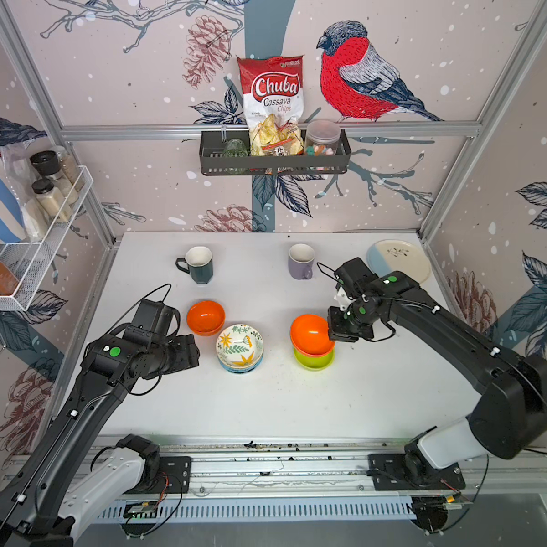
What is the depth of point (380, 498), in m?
0.719
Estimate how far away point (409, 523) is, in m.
0.694
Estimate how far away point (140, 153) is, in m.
1.036
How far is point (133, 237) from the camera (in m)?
1.251
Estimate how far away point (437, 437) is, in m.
0.596
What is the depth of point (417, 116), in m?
0.956
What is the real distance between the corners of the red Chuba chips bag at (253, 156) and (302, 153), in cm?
14.2
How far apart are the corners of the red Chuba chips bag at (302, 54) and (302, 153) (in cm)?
23.7
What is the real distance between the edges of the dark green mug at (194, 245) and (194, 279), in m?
0.106
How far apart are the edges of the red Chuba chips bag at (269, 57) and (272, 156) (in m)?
0.229
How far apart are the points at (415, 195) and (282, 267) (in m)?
0.549
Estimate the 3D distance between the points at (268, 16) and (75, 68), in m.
0.487
